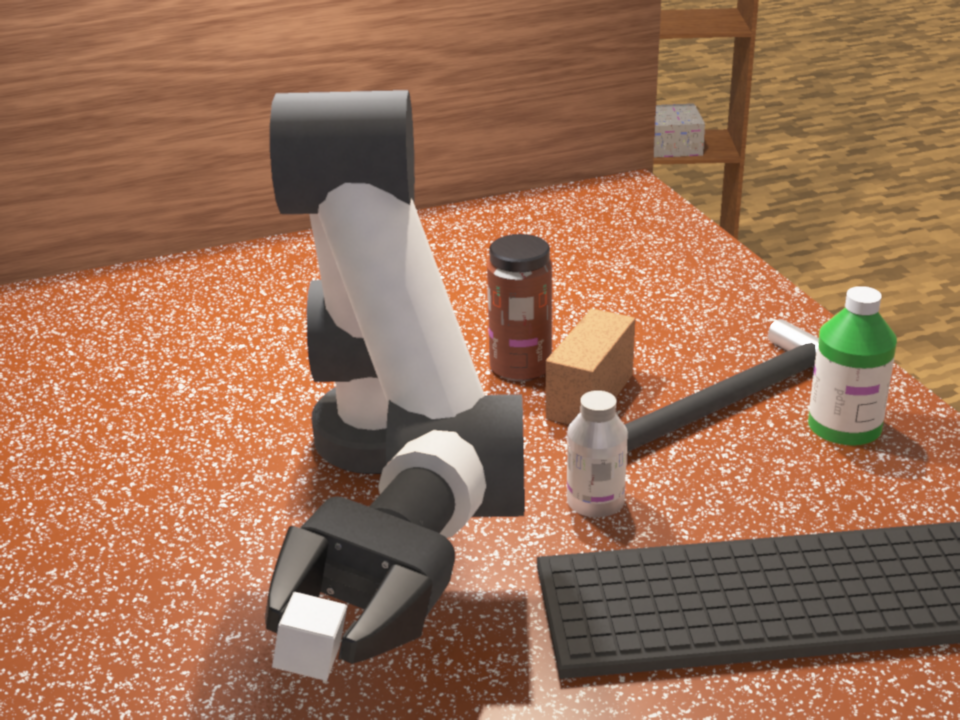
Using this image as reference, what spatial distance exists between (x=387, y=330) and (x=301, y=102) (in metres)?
0.187

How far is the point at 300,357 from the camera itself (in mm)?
1371

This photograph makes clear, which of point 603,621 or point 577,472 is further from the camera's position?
point 577,472

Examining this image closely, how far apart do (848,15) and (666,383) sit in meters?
4.747

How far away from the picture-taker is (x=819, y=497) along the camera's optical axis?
114.0 cm

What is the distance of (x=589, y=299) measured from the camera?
1465 mm

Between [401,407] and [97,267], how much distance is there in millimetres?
734

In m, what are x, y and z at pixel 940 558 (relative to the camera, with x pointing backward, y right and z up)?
(-1.040, 0.376, -0.162)

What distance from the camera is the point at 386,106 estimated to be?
972mm

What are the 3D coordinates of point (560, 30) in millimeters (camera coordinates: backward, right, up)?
(-1636, 103, 424)

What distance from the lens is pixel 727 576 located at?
1028 millimetres

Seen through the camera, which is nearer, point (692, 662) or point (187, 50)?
point (692, 662)

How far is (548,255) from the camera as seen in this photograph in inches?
49.64

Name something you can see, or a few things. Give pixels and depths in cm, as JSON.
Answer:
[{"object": "bottle", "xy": [596, 457], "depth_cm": 109.1}, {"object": "box", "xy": [589, 363], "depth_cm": 121.5}]

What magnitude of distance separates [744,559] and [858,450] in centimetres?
22.3

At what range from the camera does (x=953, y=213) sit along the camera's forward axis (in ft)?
12.566

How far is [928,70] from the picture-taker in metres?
4.931

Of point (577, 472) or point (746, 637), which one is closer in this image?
point (746, 637)
